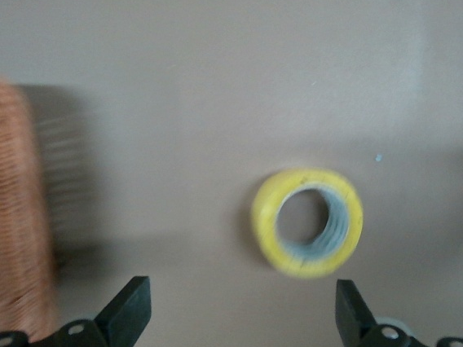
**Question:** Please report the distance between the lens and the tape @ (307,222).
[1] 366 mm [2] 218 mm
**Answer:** [1] 366 mm

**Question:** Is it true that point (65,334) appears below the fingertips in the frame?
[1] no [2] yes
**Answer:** [2] yes

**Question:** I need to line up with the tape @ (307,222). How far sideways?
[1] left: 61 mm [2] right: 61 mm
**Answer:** [2] right: 61 mm

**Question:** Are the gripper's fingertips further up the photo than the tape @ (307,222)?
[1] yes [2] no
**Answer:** [2] no

